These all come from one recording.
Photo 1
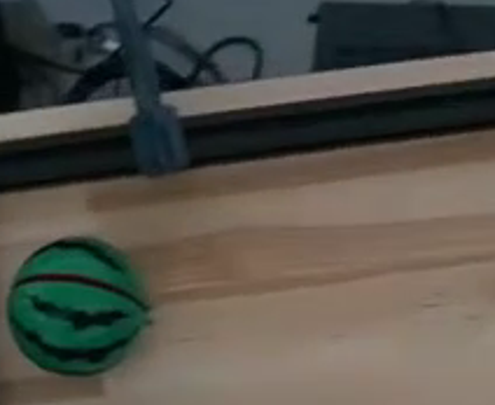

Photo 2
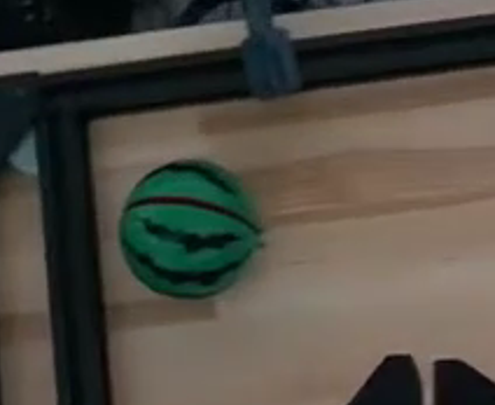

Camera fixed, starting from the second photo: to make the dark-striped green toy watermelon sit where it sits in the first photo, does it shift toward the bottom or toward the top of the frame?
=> Toward the bottom.
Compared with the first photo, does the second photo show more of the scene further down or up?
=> Down.
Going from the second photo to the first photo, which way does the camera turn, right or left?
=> Right.
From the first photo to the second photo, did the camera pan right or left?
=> Left.
